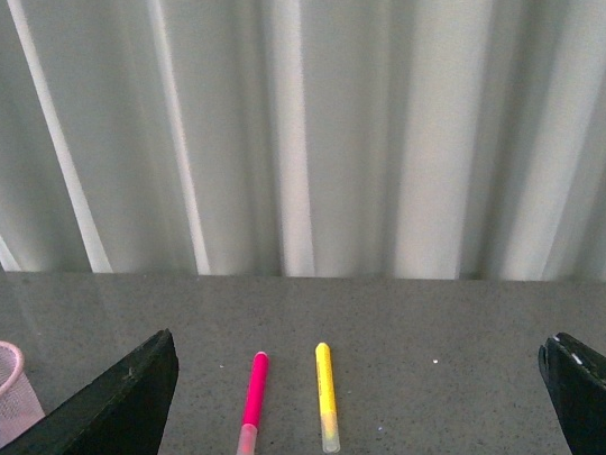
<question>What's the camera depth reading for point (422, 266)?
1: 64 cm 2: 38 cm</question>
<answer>1</answer>
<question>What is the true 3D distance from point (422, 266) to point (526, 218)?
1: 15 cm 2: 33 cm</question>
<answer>1</answer>
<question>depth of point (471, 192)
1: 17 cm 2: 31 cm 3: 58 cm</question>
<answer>3</answer>
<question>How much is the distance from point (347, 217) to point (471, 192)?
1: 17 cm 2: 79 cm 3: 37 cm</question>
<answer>1</answer>
